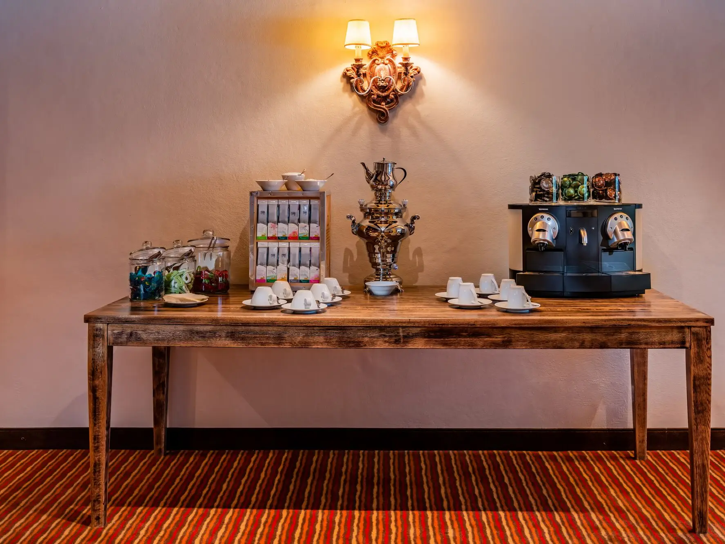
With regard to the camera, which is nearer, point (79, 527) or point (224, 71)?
point (79, 527)

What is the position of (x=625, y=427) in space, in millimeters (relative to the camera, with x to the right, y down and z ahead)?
(1088, 642, 2707)

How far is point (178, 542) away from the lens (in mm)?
2014

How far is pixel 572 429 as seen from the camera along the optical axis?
271 centimetres

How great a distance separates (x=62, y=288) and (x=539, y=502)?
2036mm

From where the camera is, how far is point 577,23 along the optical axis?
8.47 feet

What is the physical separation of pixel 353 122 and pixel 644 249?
1.28 m

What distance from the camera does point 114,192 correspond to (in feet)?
8.84

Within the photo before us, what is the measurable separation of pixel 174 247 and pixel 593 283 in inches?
60.0

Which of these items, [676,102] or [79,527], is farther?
[676,102]

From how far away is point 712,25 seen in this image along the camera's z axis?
2.55 m

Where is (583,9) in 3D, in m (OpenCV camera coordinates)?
(0.87, -1.03, 2.58)

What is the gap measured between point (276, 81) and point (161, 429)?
4.82 feet

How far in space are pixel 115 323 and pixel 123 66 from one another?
3.93 feet

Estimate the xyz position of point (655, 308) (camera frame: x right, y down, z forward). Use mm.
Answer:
(912, 114, 2035)

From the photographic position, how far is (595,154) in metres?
2.62

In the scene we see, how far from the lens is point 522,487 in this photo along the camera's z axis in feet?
7.82

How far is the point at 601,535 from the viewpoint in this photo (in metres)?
2.03

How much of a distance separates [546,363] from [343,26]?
5.22 ft

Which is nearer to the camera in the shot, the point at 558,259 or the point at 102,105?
the point at 558,259

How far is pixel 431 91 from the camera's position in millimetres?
2632
